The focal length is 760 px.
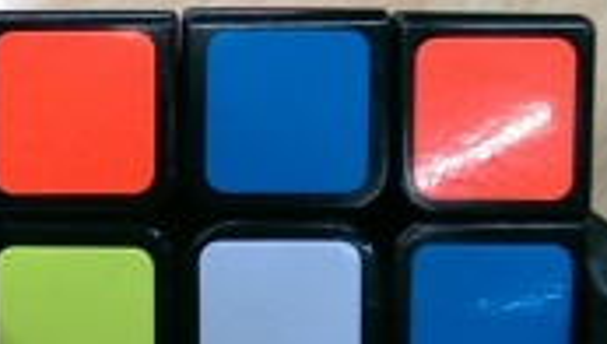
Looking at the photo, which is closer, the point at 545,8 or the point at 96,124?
the point at 96,124

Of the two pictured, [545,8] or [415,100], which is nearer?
[415,100]

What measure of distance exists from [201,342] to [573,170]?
0.042 m

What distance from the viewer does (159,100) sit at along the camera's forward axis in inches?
3.02

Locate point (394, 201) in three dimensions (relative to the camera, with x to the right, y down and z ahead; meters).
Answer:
(0.009, 0.003, 0.081)

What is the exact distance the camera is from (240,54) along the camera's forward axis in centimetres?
7.8

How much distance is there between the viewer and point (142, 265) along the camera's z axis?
77mm

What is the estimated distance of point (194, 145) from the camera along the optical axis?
0.256 feet

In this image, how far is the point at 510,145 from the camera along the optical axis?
0.082m

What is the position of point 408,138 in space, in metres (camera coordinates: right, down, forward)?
(0.010, -0.003, 0.081)

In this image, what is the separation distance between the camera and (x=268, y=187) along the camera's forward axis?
7.9 cm

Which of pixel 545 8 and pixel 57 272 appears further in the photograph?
pixel 545 8

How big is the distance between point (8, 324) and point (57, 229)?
11 millimetres

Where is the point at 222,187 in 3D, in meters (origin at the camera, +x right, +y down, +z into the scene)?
(-0.009, 0.002, 0.078)

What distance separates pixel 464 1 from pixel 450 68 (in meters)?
0.348

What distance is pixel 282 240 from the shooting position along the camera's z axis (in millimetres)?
79

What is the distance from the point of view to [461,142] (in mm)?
82

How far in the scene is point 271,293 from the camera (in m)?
0.079

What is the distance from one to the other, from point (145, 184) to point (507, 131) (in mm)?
37
